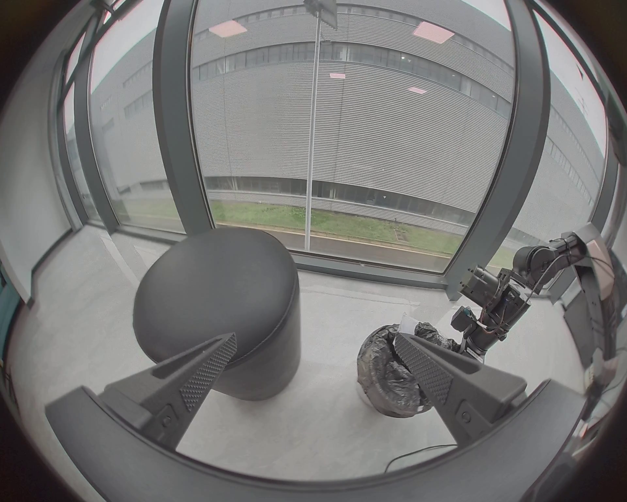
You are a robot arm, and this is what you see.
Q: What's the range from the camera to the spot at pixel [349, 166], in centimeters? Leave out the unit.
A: 62.9
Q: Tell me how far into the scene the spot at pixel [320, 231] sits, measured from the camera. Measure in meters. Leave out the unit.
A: 0.840
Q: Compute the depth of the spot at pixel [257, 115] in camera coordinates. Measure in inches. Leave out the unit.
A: 21.4
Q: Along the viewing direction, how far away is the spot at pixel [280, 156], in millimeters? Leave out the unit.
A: 645
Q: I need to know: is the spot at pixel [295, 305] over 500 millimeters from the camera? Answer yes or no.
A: no
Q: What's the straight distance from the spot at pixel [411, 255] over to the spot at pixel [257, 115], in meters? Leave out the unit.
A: 0.981
